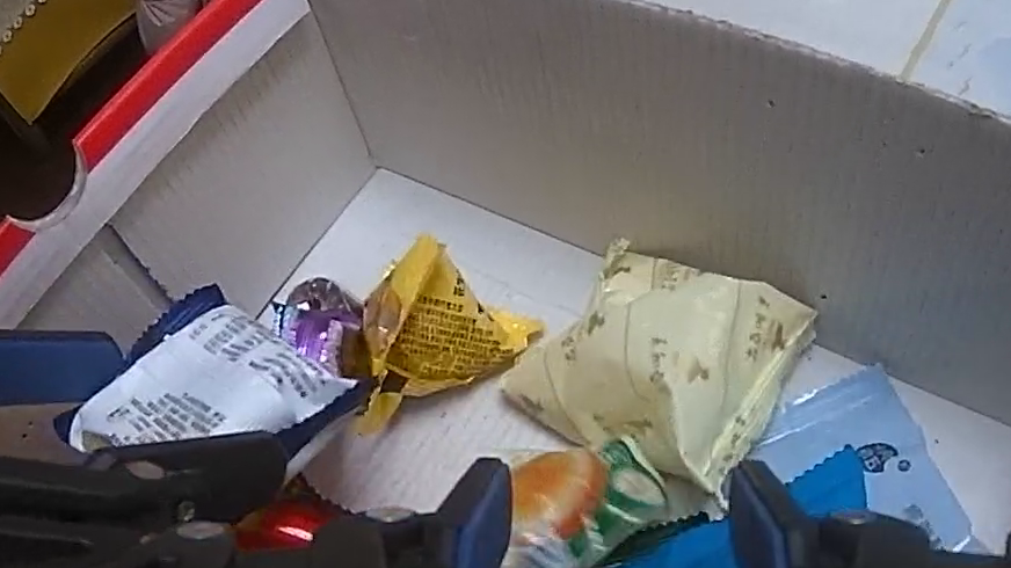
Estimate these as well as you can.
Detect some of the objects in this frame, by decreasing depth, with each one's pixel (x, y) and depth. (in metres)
1. yellow wrapped candy: [426, 332], 0.239 m
2. purple wrapped candy: [319, 319], 0.237 m
3. blue snack packet: [862, 412], 0.231 m
4. cream snack packet: [690, 366], 0.213 m

